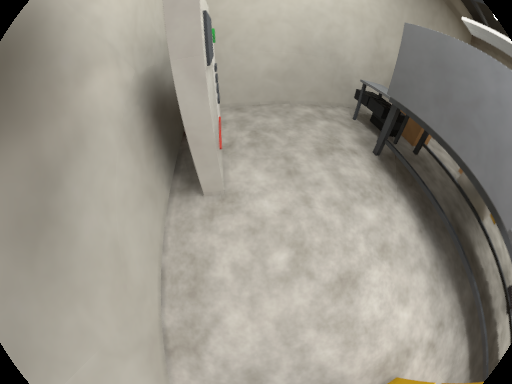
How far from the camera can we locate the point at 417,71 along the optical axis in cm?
84.5

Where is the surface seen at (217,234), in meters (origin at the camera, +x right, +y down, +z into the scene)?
(-0.288, 0.318, 1.293)

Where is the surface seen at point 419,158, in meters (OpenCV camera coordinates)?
(2.705, -0.554, 2.050)

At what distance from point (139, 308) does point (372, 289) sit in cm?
151.1

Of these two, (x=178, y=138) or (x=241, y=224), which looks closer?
(x=241, y=224)

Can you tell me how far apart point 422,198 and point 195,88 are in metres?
2.544

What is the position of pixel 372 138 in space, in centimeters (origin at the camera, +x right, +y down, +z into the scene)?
(179.0, -82.2, 226.4)

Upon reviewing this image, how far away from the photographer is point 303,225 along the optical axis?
1.347 m

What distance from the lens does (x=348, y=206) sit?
1.460m

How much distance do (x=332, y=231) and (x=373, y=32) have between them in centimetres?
347.7

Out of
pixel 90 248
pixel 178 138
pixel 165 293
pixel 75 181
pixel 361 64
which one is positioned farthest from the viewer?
pixel 361 64

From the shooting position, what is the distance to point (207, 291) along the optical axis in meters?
1.016

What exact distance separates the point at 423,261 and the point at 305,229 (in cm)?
124.6

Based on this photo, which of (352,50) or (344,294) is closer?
(344,294)

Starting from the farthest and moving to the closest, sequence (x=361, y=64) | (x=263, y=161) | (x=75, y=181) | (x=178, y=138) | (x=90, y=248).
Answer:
(x=361, y=64) → (x=178, y=138) → (x=263, y=161) → (x=90, y=248) → (x=75, y=181)

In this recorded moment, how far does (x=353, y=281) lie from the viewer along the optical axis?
3.397 ft

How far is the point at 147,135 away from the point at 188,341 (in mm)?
1454

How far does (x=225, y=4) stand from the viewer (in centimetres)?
142.6

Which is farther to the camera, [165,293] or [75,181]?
[165,293]

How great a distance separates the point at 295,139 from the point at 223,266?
1.665 m

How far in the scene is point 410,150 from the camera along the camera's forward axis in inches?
85.45

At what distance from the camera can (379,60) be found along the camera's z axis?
2.180 meters

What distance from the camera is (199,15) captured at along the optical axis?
1.699ft
